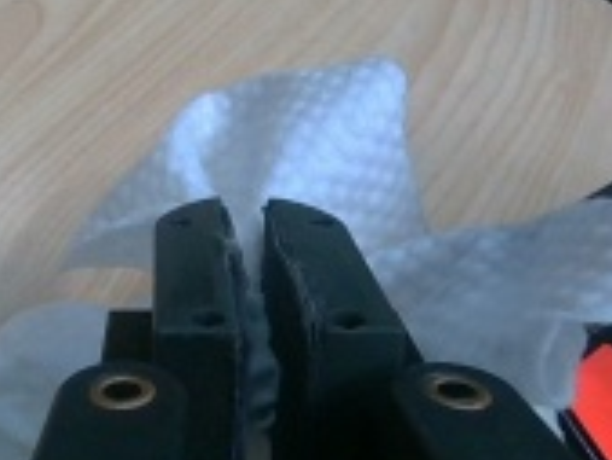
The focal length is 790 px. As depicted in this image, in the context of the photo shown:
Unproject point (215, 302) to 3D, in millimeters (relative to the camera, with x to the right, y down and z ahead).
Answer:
(-10, 8, 82)

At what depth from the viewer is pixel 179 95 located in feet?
0.802

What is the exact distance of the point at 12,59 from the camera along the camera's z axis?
0.722ft

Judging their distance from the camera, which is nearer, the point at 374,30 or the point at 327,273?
the point at 327,273

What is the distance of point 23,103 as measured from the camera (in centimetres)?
21.2

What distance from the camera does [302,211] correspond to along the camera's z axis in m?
0.104

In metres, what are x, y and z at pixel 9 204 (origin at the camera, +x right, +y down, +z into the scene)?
(-0.075, -0.006, 0.190)

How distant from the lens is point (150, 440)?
0.063m

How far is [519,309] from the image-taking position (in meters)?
0.090

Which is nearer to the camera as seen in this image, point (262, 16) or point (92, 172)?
point (92, 172)

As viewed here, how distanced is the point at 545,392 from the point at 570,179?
0.240 metres

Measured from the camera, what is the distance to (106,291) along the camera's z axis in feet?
0.617

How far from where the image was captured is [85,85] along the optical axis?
0.228 meters

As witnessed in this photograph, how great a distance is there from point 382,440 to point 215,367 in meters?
0.017

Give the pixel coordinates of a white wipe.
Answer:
(345, 172)

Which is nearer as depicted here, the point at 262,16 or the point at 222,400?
the point at 222,400

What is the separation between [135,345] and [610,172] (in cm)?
28.6

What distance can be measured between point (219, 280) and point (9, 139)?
0.138 meters
